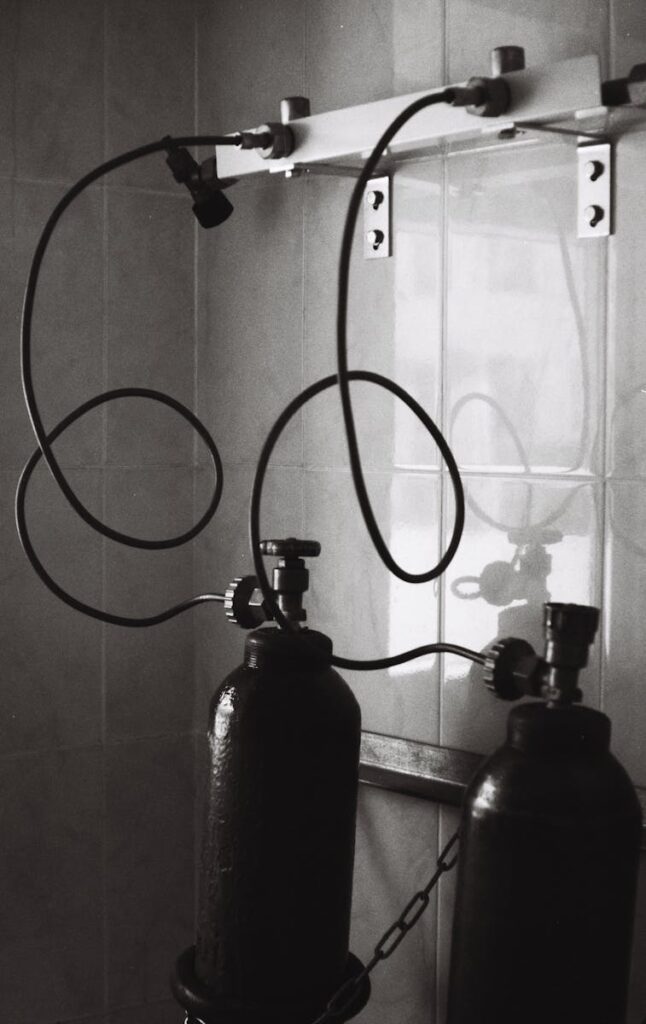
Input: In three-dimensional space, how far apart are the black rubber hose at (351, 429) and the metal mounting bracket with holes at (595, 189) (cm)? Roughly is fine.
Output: about 43 centimeters
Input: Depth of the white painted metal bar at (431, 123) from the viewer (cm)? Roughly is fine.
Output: about 197 centimeters
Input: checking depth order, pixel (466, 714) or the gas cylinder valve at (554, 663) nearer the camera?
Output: the gas cylinder valve at (554, 663)
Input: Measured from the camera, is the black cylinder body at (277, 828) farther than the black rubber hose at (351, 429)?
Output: yes
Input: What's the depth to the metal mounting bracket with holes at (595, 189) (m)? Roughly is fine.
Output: about 1.98 meters
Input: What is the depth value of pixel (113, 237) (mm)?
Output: about 2447 millimeters
